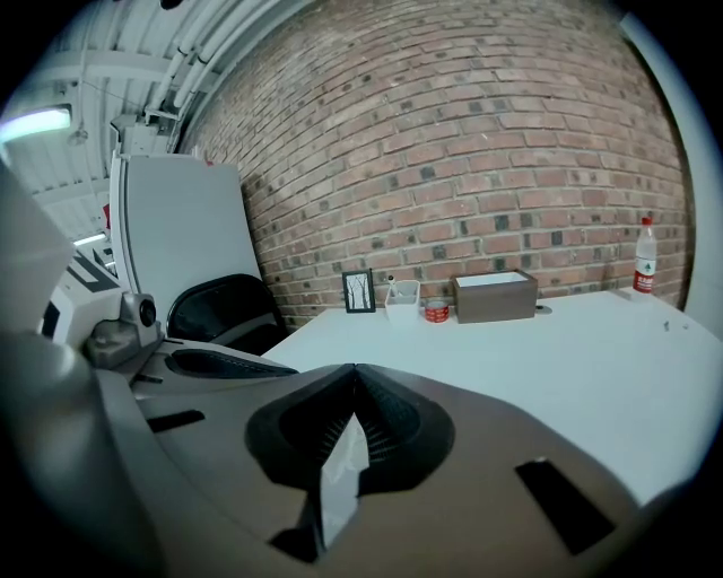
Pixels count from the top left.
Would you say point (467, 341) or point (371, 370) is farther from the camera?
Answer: Point (467, 341).
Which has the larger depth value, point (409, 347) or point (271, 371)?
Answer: Point (409, 347).
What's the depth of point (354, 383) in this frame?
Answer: 10 centimetres.
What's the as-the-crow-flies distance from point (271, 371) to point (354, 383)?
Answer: 5 centimetres.
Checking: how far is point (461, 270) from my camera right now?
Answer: 46 centimetres.
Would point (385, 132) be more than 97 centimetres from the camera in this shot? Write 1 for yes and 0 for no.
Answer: 0
